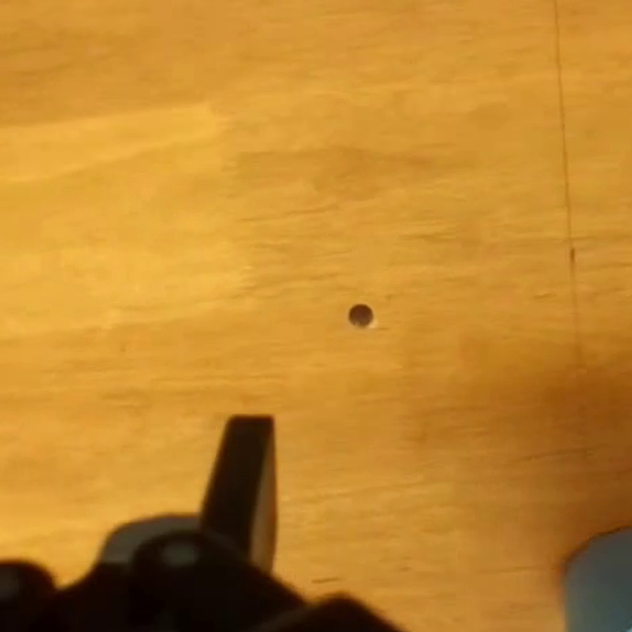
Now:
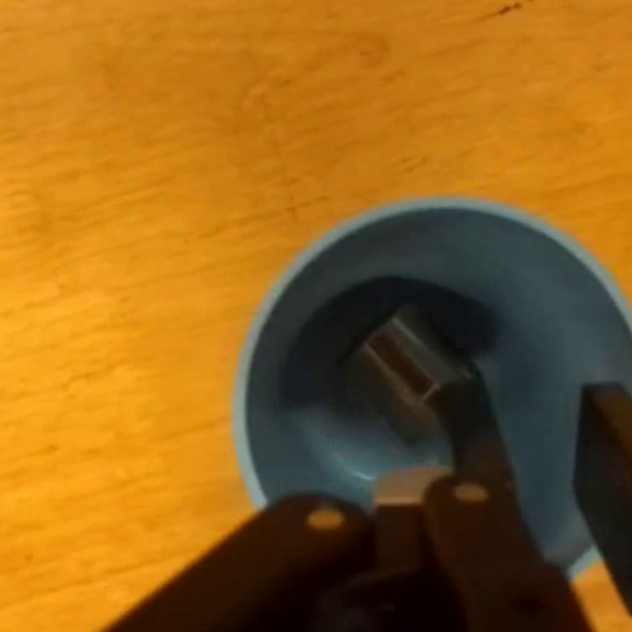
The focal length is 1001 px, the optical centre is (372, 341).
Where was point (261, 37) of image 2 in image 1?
[587, 338]
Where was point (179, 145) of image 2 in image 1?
[518, 400]
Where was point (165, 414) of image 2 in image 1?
[478, 560]
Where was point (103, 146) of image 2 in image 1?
[468, 395]
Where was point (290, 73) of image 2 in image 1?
[601, 363]
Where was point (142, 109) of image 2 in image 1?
[498, 375]
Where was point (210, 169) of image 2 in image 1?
[535, 418]
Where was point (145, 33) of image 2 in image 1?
[509, 326]
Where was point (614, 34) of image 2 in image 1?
out of view
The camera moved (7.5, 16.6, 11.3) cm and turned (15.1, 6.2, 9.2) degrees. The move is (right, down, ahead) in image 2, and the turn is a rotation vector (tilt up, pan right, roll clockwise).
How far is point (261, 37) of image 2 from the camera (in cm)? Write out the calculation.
Match in image 1: (587, 338)
Lens distortion: small
Without the rotation = (587, 338) rotated by (-15.1, -6.2, -9.2) degrees = (499, 578)
Shift in y = 578 - 37 = 541 px
Pixels from centre = 578 - 341 = 237 px
Depth = (focal length * move down - pixels from centre * move ahead) / shift = (1001 * 16.6 - 237 * 11.3) / 541 = (16616.6 - 2678.1) / 541 = 13938.5 / 541 = 25.8 cm
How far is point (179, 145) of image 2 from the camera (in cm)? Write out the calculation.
Match in image 1: (518, 400)
Lens distortion: small
Without the rotation = (518, 400) rotated by (-15.1, -6.2, -9.2) degrees = (443, 655)
Shift in y = 655 - 145 = 510 px
Pixels from centre = 655 - 341 = 314 px
Depth = (focal length * move down - pixels from centre * move ahead) / shift = (1001 * 16.6 - 314 * 11.3) / 510 = (16616.6 - 3548.2) / 510 = 13068.4 / 510 = 25.6 cm
